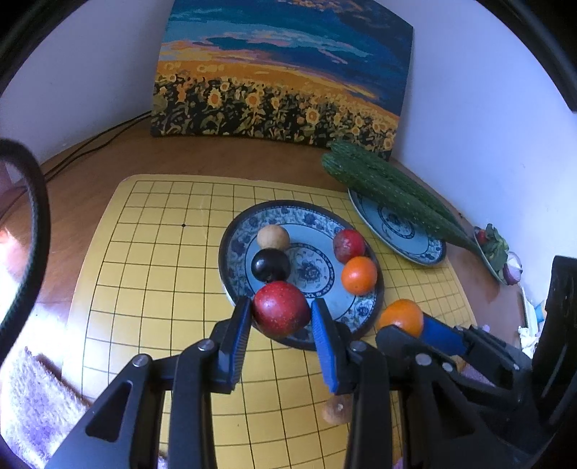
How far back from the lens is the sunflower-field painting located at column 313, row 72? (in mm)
about 292 millimeters
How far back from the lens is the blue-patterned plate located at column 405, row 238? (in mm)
about 262 millimeters
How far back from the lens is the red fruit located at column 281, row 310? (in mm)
about 108 millimeters
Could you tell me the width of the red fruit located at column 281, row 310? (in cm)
about 2.9 centimeters
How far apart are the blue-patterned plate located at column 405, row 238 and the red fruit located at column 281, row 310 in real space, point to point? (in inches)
about 9.1 inches
